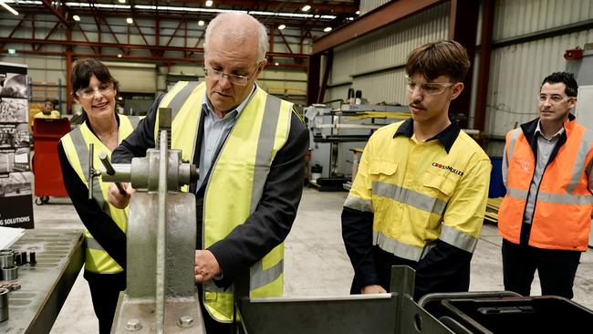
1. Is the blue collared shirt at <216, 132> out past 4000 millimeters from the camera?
no
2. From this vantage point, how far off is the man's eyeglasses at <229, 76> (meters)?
It's roughly 1.661 meters from the lens.
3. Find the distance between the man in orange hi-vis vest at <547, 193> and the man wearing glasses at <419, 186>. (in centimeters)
Just about 112.6 centimeters.
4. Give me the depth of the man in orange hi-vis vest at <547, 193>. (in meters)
2.870 meters or so.
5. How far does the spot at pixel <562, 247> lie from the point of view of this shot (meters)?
Maybe 2.763 meters.
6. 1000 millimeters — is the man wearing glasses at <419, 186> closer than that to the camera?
no
